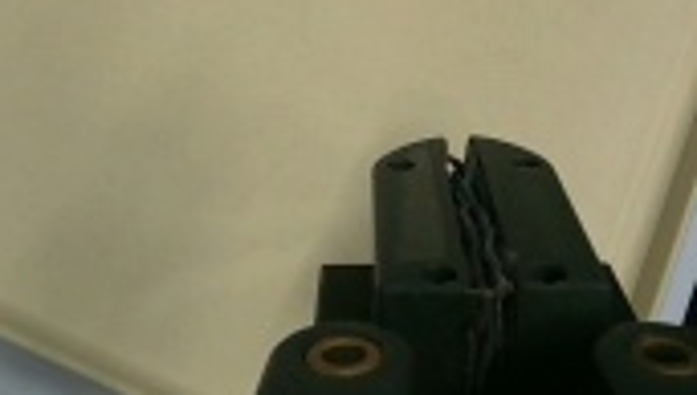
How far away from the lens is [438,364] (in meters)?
0.081

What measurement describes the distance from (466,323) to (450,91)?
0.696 ft

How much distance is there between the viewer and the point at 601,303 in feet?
0.257

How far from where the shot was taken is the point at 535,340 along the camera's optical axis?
79 mm

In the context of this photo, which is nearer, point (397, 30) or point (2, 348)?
point (2, 348)

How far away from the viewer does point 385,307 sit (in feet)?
0.263

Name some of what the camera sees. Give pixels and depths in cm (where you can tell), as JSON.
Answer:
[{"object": "thin handle", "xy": [483, 258]}, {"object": "tray", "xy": [181, 6], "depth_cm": 27.6}]

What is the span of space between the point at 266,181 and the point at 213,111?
2.7cm

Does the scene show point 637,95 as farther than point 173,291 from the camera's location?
Yes

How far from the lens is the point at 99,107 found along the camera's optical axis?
263 millimetres

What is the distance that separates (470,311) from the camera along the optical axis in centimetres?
7.9

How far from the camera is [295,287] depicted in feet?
0.852

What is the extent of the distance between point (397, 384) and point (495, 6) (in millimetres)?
246

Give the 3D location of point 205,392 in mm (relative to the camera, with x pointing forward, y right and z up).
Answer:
(248, -39, -54)

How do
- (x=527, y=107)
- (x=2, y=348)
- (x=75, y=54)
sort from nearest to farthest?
(x=2, y=348) → (x=75, y=54) → (x=527, y=107)

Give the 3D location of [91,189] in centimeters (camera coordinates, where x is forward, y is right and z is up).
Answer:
(25.6, -7.4, 0.2)

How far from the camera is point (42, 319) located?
0.245 m

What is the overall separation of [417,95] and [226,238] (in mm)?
76
